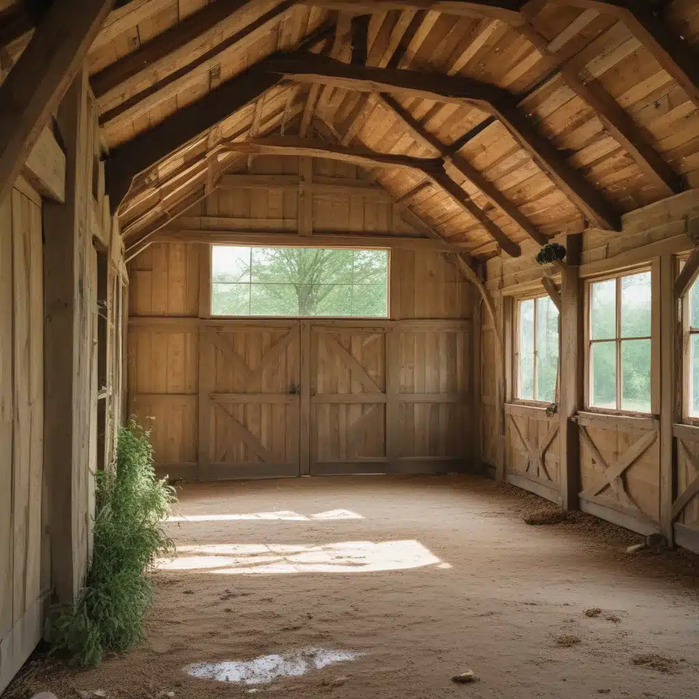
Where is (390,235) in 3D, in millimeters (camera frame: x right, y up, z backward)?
(605, 1704, -10188)

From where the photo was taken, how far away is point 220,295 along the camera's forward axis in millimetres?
9844

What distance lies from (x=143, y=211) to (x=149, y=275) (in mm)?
1986

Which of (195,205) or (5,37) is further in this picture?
(195,205)

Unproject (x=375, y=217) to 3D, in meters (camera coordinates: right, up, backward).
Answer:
(0.39, 1.96, -10.16)

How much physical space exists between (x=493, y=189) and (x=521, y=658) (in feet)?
18.3

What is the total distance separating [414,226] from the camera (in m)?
10.2

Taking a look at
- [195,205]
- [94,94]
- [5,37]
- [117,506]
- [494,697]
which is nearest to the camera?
[5,37]

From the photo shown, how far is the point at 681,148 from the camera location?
5449 mm

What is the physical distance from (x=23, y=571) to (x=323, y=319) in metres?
7.04

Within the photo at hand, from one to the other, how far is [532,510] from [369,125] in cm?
505

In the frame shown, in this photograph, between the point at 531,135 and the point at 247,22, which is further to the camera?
the point at 531,135

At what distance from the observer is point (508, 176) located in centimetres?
760

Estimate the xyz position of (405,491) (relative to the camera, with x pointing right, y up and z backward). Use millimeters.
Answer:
(736, -1861, -8938)

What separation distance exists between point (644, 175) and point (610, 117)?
754 millimetres

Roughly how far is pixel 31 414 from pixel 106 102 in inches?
82.9

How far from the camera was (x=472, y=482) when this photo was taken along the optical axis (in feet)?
31.3

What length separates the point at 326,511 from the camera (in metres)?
7.69

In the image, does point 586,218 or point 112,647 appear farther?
point 586,218

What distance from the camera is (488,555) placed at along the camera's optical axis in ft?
19.3

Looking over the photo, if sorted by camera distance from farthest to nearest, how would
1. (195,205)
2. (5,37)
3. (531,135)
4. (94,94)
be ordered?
(195,205) > (531,135) > (94,94) > (5,37)

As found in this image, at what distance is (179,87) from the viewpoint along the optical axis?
468 centimetres

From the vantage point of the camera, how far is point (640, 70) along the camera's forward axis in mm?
5102
